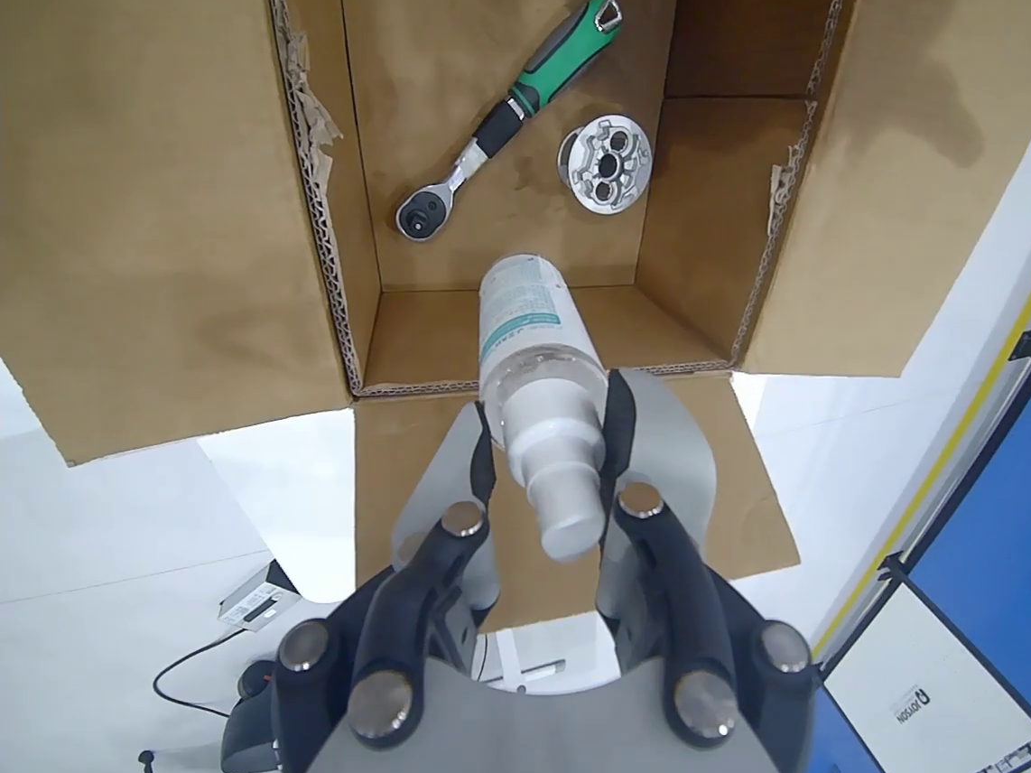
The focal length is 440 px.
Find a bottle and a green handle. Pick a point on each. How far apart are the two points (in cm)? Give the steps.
Bottle: pixel (543, 377), depth ~ 11.6 cm
Green handle: pixel (596, 23), depth ~ 26.4 cm
Gap in the image plane ~ 23.0 cm
Depth gap = 26.4 - 11.6 = 14.8 cm
Total distance = sqrt(gap in the image plane**2 + depth gap**2) = sqrt(23.0**2 + 14.8**2) = 27.4 cm
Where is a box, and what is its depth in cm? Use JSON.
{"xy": [170, 212], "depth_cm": 14.6}
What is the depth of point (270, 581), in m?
1.24
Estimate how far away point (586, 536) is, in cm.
9.8
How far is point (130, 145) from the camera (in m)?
0.13
